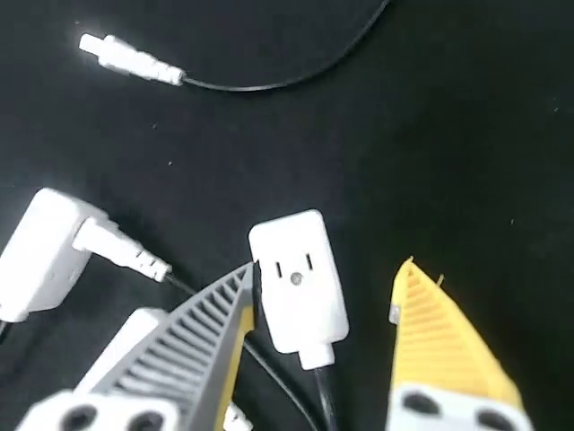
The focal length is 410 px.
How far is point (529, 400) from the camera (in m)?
0.151
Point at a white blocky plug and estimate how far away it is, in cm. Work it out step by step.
Position in the image: (301, 294)
Edge pixels: (282, 219), (319, 367)
Span in pixels = √((319 − 282)² + (367 − 219)²) = 153 px
Actual span ≈ 5.4 cm
Distance = focal length × actual span ÷ span in pixels = 410 × 5.4 ÷ 153 = 14.5 cm
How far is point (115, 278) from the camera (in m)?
0.182
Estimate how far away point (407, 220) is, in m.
0.172
